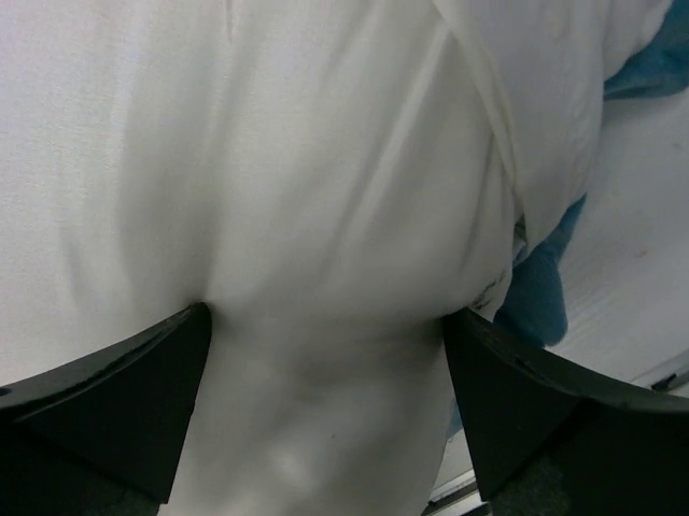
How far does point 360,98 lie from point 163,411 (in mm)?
101

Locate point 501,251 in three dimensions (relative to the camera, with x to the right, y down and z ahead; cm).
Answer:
(4.9, -0.3, 13.2)

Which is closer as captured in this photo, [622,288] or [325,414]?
[325,414]

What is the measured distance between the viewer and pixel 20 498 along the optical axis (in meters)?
0.066

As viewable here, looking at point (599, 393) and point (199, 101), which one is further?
point (199, 101)

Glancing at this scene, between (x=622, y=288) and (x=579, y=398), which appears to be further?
(x=622, y=288)

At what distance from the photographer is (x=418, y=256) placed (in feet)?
0.415

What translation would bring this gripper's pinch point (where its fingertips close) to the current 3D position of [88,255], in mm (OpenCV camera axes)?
(-87, -19, 4)

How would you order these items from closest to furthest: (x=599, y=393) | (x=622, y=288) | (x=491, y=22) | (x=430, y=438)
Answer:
(x=599, y=393)
(x=491, y=22)
(x=430, y=438)
(x=622, y=288)

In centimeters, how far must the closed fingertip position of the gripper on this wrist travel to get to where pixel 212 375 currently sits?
4.8

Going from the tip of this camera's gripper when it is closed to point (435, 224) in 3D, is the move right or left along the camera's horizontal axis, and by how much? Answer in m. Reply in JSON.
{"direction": "right", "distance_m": 0.032}

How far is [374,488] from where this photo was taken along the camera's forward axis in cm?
15.6

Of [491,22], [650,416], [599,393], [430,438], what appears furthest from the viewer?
[430,438]

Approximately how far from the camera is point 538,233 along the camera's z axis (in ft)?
0.468

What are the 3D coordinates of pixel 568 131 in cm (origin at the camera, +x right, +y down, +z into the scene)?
(6.9, -3.9, 12.8)

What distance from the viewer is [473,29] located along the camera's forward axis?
109 millimetres

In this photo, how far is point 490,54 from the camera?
11.0 centimetres

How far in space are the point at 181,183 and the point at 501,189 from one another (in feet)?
0.332

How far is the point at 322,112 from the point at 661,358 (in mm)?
227

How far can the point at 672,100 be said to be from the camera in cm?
21.1

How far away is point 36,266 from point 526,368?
0.170 m

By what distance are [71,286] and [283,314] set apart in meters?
0.084

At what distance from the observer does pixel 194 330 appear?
0.438 feet

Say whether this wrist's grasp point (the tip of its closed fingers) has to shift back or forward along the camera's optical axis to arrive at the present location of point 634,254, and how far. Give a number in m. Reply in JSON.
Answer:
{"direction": "forward", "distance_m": 0.075}

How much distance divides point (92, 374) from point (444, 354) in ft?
0.348

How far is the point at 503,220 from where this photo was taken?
5.11 inches

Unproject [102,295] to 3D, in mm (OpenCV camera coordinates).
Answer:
(-87, 12, 154)
